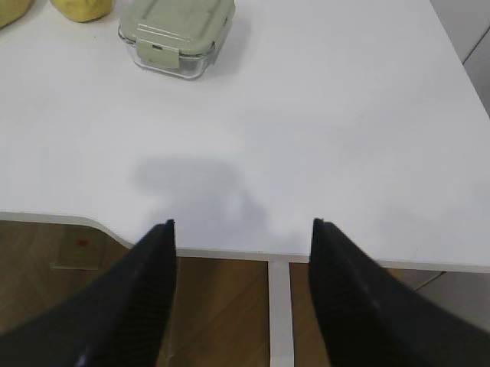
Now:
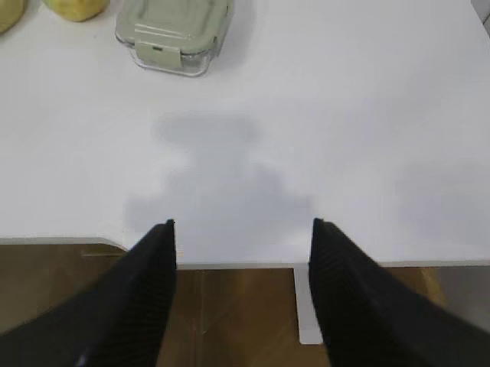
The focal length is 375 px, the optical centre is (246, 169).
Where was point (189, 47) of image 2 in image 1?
[188, 49]
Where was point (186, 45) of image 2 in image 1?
[185, 47]
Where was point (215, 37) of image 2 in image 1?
[213, 42]
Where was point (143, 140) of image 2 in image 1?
[136, 134]
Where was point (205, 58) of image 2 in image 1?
[202, 61]
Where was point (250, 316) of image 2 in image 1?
[226, 341]
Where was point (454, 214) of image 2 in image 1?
[433, 221]
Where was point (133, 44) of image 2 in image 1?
[134, 42]
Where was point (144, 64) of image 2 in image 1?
[143, 64]
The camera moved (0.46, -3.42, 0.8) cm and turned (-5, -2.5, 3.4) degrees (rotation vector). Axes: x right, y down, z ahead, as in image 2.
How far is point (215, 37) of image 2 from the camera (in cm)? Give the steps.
Same point in image 1: (213, 42)
Lens distortion: small
Without the rotation = (213, 42) rotated by (5, 2.5, -3.4) degrees = (220, 7)
Parallax in y = 7 - 37 = -30 px
Pixels from centre = 7 - 169 = -162 px
Depth = (focal length * move down - pixels from centre * move ahead) / parallax = (375 * (-3.42) - (-162) * 0.8) / (-30) = (-1282.5 - (-129.6)) / (-30) = -1152.9 / (-30) = 38.4 cm
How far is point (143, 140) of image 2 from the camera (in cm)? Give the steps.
Same point in image 1: (136, 134)
Lens distortion: small
Without the rotation = (136, 134) rotated by (5, 2.5, -3.4) degrees = (150, 107)
Parallax in y = 107 - 140 = -33 px
Pixels from centre = 107 - 169 = -62 px
Depth = (focal length * move down - pixels from centre * move ahead) / parallax = (375 * (-3.42) - (-62) * 0.8) / (-33) = (-1282.5 - (-49.6)) / (-33) = -1232.9 / (-33) = 37.4 cm
